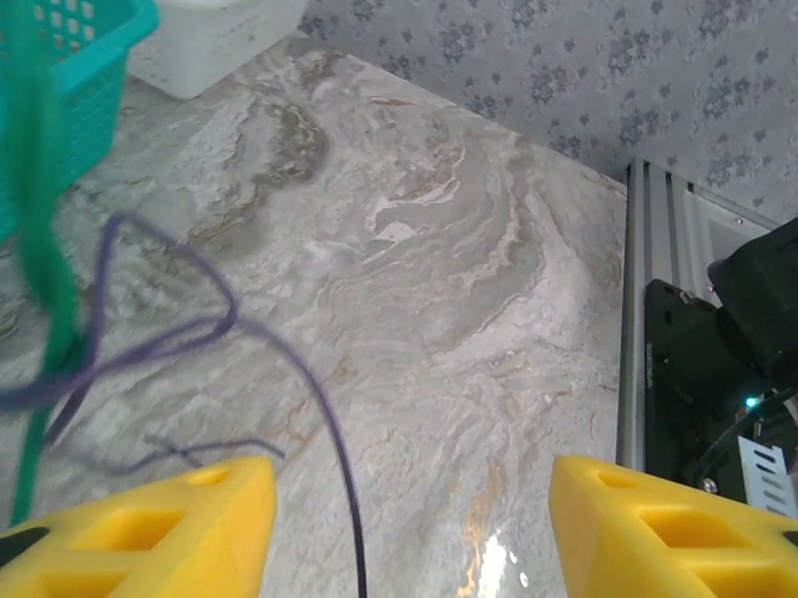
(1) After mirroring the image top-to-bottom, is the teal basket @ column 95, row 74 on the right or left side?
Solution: Left.
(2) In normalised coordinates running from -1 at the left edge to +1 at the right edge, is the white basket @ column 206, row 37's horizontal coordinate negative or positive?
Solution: Negative.
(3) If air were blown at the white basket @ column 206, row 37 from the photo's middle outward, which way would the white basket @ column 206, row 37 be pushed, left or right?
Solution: Left.
